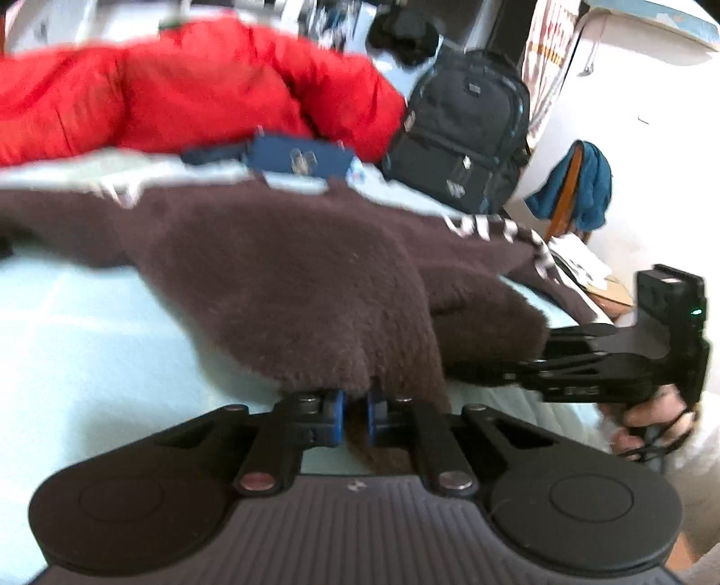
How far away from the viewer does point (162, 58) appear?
371 millimetres

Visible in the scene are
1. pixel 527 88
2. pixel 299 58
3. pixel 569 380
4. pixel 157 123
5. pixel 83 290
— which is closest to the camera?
pixel 569 380

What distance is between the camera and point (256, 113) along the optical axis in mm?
521

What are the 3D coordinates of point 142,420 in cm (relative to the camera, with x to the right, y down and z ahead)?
(-12.7, 7.0, 16.3)

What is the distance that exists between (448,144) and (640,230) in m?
1.13

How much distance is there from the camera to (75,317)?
0.639 feet

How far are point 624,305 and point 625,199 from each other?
52.1 cm

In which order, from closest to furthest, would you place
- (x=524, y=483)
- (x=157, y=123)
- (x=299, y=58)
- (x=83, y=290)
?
(x=524, y=483), (x=83, y=290), (x=157, y=123), (x=299, y=58)

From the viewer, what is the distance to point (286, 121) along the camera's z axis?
0.60 metres

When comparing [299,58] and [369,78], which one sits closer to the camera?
[299,58]

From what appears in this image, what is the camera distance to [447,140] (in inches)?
27.07

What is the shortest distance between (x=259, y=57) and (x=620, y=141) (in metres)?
1.63

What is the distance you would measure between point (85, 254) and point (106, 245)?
24 millimetres

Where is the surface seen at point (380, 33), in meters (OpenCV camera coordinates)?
(0.136, -1.432, 1.352)

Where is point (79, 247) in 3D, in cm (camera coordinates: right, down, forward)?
(-25.5, -5.2, 23.1)

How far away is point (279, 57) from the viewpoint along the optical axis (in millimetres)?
526

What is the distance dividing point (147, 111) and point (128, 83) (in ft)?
0.23

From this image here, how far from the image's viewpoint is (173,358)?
20.6 cm

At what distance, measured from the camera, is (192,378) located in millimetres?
200

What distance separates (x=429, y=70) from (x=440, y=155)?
0.23m

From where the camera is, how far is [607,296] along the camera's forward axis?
1.01 meters

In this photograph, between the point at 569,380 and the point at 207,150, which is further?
the point at 207,150

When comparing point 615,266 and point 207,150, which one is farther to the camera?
point 615,266
